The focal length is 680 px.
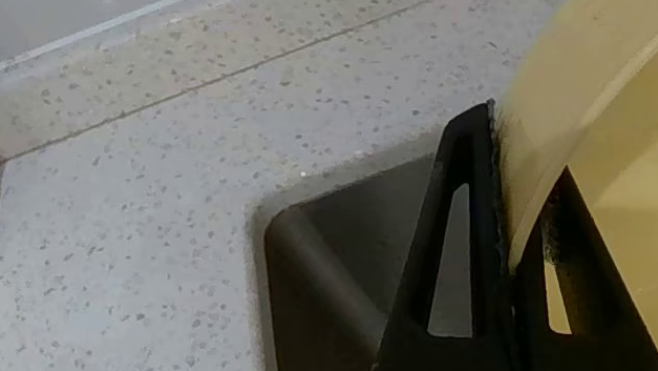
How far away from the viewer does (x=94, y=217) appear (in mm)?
332

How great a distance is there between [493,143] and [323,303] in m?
0.188

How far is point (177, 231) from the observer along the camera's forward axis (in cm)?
30.8

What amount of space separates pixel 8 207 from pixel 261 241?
14.7cm

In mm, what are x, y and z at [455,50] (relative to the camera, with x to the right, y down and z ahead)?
(63, -66, 329)

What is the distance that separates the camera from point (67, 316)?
0.977ft

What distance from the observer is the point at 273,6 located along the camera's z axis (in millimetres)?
374

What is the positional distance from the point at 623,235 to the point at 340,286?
0.551 feet

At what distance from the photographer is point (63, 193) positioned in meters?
0.350

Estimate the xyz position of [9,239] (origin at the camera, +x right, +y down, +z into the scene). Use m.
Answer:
(-0.146, 0.025, 0.342)

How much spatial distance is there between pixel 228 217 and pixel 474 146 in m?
0.200

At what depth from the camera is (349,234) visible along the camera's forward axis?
307 mm

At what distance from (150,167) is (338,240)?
101 mm

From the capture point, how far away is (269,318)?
267mm

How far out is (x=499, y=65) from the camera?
12.33 inches

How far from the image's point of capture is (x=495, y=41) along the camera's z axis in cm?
32.4

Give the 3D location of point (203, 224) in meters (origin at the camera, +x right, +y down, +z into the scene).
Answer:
(-0.053, 0.017, 0.306)

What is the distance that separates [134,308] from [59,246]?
62 millimetres
